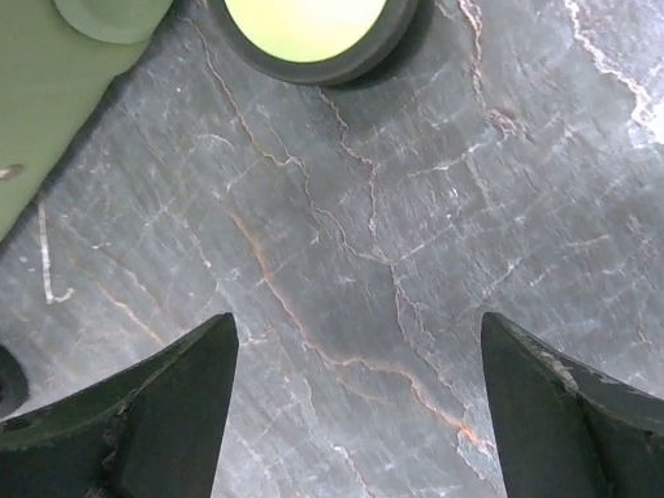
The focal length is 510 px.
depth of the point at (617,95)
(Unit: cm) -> approx. 14.6 cm
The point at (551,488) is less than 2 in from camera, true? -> no
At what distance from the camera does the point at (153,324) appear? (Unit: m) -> approx. 0.270 m
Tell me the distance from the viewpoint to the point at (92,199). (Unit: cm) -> approx. 25.4 cm
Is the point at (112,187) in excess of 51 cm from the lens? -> no
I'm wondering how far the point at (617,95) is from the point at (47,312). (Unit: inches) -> approx. 12.2 in
